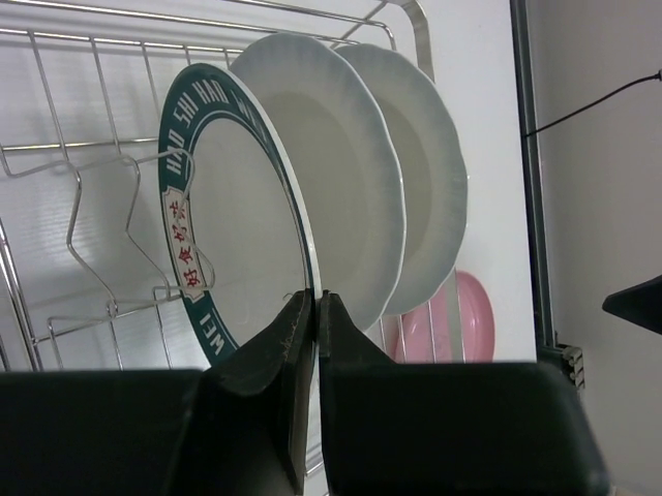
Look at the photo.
- In this picture, how far from the camera is the white plates at (x=352, y=207), in cm? Format: JSON
- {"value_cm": 20.0}
- What's the camera's distance to the spot at (x=495, y=235), in cm? Format: JSON
- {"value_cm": 60.8}
- Which is at a greater distance from the camera, the spot at (x=400, y=62) or the spot at (x=351, y=391)? Format: JSON
- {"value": "spot at (x=400, y=62)"}
